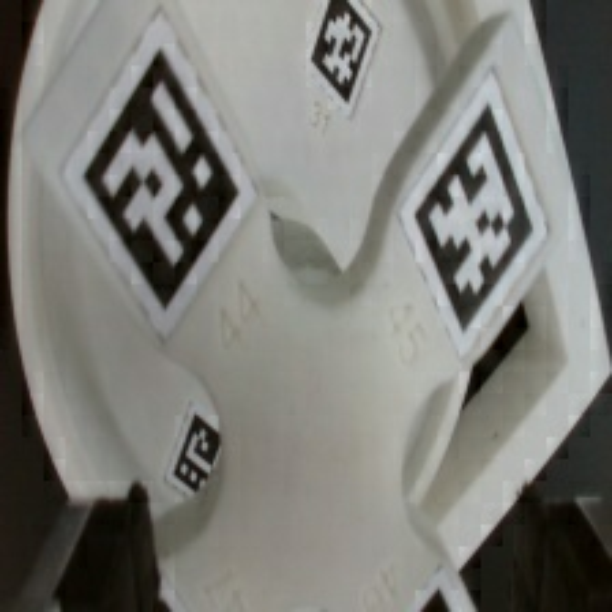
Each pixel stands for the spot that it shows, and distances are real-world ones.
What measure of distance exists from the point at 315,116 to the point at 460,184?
109 millimetres

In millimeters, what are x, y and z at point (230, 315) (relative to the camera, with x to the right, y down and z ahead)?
(-16, 2, 87)

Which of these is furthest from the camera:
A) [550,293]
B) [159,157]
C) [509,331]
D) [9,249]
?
[509,331]

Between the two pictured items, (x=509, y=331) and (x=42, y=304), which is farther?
(x=509, y=331)

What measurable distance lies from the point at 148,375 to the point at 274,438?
0.399ft

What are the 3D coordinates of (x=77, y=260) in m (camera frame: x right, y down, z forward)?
(-0.097, -0.010, 0.182)

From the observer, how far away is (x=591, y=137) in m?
0.219

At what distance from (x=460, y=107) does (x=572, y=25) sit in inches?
6.37

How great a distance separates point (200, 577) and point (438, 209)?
2.70 inches

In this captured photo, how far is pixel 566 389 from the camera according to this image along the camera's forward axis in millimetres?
208

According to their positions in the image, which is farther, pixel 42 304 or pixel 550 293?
pixel 550 293

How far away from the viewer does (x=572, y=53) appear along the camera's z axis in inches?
8.28

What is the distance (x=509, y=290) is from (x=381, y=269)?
0.030m

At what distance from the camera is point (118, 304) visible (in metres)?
0.188

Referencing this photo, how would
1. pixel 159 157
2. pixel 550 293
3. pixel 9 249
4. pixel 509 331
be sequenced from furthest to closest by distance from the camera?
pixel 509 331 → pixel 550 293 → pixel 9 249 → pixel 159 157

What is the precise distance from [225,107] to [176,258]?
1.9 centimetres

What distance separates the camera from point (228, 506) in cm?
9.4

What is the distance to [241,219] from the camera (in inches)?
3.31

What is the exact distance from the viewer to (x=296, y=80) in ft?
0.614

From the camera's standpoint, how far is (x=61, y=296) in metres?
0.180

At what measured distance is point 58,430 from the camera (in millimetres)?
179

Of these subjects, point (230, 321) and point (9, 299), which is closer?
point (230, 321)

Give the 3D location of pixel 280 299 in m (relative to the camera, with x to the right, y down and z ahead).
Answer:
(-0.006, 0.000, 0.088)
